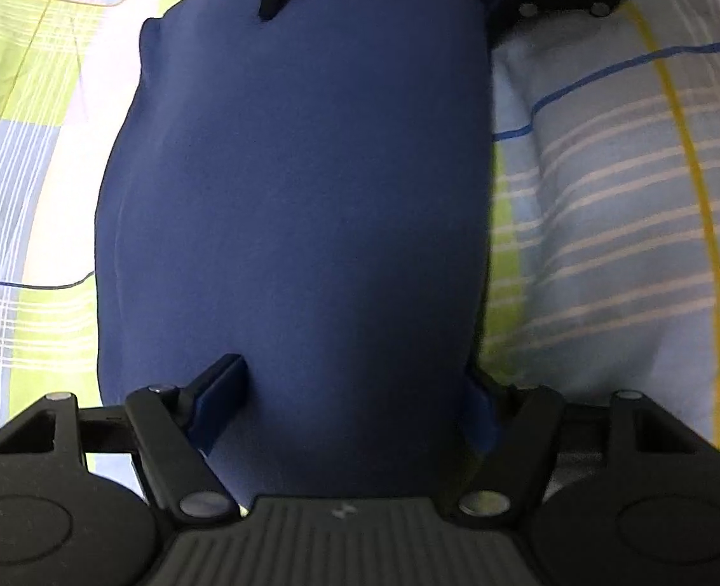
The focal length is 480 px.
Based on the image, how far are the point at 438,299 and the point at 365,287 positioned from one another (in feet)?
0.06

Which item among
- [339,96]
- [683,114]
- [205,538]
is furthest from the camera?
[339,96]

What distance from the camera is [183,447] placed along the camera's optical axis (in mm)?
76

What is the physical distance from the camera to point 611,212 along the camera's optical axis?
11.3 centimetres

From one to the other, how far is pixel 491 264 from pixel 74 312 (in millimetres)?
347

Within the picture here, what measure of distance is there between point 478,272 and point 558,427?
52 mm

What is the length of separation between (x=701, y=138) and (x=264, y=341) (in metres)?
0.14

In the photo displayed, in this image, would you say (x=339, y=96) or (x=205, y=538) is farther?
(x=339, y=96)

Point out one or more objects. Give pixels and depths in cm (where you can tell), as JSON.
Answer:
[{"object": "folded navy garment", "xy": [297, 196]}, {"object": "pillow", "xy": [665, 196], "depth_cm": 10.4}]

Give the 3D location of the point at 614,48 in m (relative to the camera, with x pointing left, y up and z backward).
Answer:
(-0.078, 0.072, -0.114)

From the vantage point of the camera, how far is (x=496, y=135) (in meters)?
0.14

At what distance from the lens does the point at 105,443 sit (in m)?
0.09

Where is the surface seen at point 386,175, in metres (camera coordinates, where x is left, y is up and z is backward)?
(-0.007, 0.032, -0.125)

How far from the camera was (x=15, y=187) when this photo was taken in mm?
363

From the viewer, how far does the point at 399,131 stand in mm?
127

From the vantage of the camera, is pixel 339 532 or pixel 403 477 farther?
pixel 403 477

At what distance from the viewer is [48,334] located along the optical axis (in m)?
0.35

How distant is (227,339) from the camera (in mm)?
141
